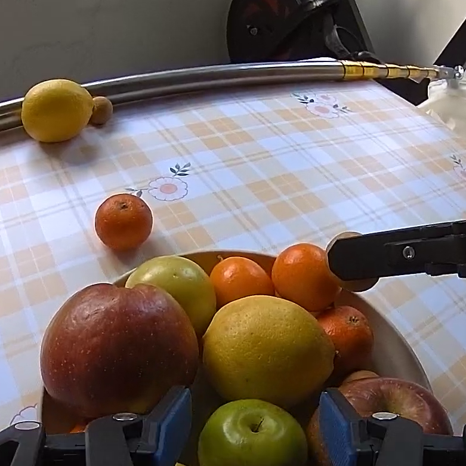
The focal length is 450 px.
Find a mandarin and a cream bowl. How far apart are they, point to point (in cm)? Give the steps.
Mandarin: at (305, 275), depth ≈ 23.5 cm
Cream bowl: at (389, 347), depth ≈ 24.6 cm
Gap in the image plane ≈ 6.5 cm
Depth gap = 24.6 - 23.5 = 1.1 cm
Total distance = √(gap in the image plane² + depth gap²) = √(6.5² + 1.1²) = 6.6 cm
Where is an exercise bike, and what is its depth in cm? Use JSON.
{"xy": [321, 7], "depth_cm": 101.0}
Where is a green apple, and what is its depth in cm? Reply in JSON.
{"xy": [253, 451], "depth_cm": 15.1}
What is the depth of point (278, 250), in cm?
31.4
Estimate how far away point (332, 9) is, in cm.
101.5
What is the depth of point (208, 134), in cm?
40.1
